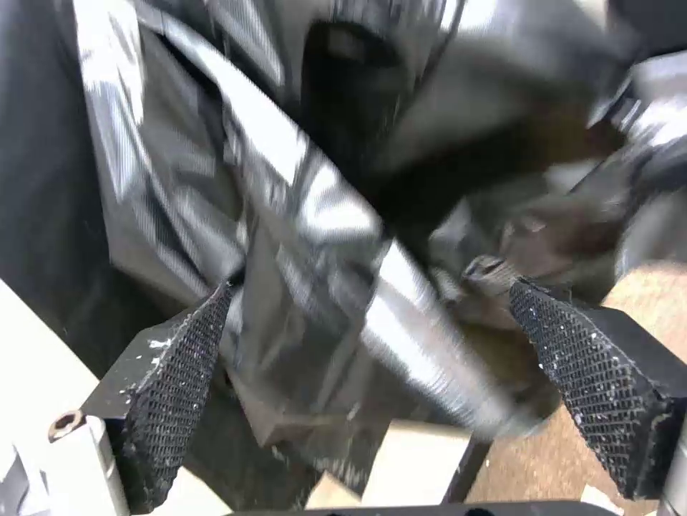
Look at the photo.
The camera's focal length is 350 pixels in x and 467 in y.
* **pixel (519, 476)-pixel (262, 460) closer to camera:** pixel (262, 460)
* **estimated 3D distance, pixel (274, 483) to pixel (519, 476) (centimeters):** 50.5
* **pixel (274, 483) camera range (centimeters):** 30.2
